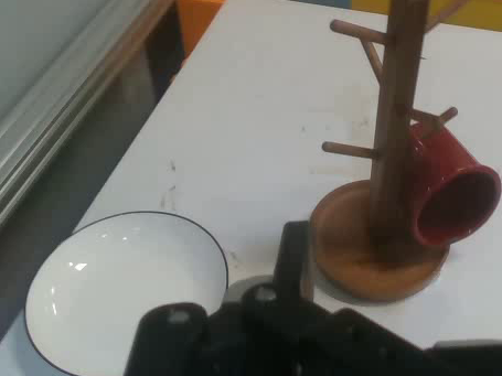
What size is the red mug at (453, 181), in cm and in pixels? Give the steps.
Physical size ≈ 10.2 cm
Edges: (449, 243), (457, 141)
Size in the image = √((457 − 449)² + (243 − 141)²) = 102 px
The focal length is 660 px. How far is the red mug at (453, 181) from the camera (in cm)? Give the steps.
Distance = focal length × physical size ÷ size in the image = 660 × 10.2 ÷ 102 = 66.0 cm
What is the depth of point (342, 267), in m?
0.662
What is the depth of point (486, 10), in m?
1.278
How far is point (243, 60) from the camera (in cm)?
93.1
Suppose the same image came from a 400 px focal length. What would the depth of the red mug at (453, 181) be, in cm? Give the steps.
Distance = focal length × physical size ÷ size in the image = 400 × 10.2 ÷ 102 = 40.0 cm
